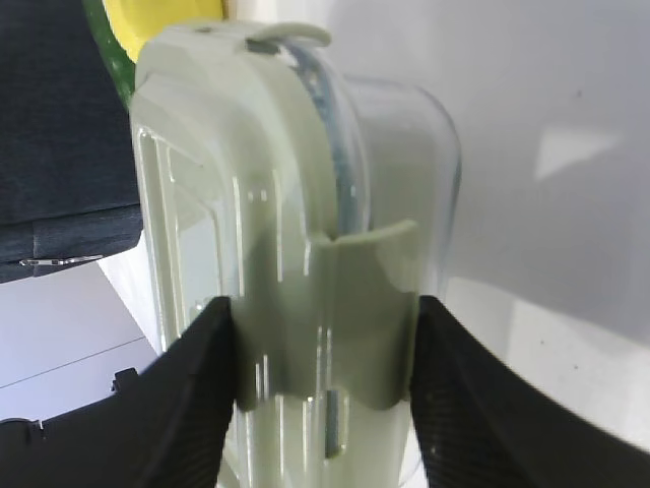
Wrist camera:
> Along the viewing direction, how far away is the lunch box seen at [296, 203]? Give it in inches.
That's 3.2 in.
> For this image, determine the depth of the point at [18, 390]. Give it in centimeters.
It's 149.5 cm away.
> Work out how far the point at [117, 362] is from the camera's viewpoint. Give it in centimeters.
Approximately 165.2 cm.
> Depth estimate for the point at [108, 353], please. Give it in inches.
Close to 64.6 in.
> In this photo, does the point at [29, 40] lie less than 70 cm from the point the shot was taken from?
yep
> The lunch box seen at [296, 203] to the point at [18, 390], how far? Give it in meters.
It's about 1.754 m.
